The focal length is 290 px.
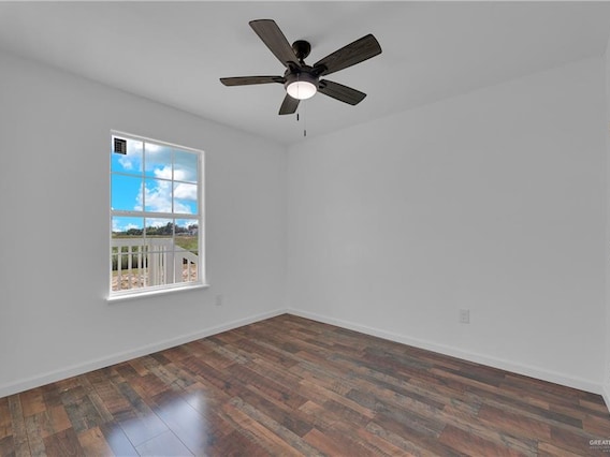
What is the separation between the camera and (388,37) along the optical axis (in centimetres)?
209

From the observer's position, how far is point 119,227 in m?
3.01

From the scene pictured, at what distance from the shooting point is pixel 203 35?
209cm

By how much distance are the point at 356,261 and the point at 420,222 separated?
3.16ft

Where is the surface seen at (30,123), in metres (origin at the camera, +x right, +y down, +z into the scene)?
(-2.23, -0.85, 2.40)

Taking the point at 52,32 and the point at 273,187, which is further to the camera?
the point at 273,187

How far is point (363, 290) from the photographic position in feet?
12.0

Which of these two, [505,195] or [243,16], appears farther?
[505,195]

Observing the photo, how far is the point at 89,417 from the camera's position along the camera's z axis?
199cm

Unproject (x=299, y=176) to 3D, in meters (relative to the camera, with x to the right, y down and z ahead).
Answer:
(-0.09, -0.79, 4.45)

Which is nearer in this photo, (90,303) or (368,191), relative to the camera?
(90,303)

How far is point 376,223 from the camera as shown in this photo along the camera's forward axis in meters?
3.56

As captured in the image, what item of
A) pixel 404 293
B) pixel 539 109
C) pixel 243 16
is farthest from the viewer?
pixel 404 293

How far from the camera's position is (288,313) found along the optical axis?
4.48 m

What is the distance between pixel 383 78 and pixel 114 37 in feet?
7.03

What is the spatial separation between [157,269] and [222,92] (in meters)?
2.04

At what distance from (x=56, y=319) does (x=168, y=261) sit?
111 cm

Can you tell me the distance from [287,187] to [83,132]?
8.56ft

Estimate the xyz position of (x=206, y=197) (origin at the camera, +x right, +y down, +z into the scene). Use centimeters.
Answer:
(-120, -38, 359)

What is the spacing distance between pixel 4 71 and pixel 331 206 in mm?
3331

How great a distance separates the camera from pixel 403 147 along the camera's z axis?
3.32 metres

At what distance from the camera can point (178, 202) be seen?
11.3 ft

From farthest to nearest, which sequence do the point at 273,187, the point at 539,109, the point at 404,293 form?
1. the point at 273,187
2. the point at 404,293
3. the point at 539,109
